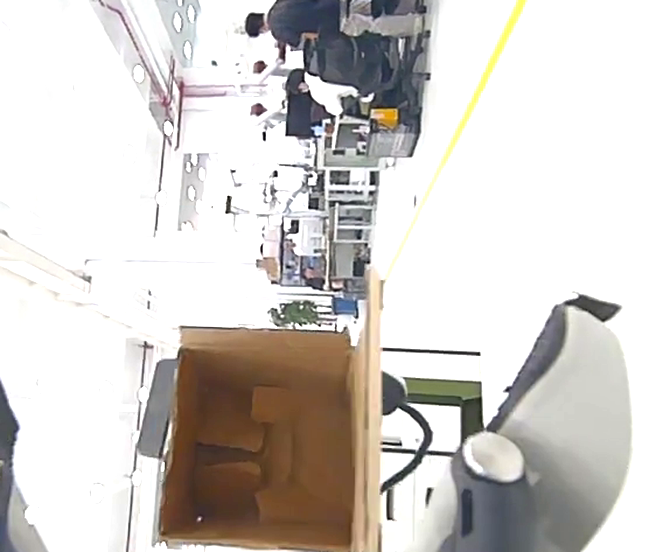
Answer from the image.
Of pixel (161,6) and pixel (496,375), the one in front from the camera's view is pixel (496,375).
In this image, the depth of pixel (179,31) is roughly 23.1 feet.
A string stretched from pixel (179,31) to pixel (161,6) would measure 1.3 feet.
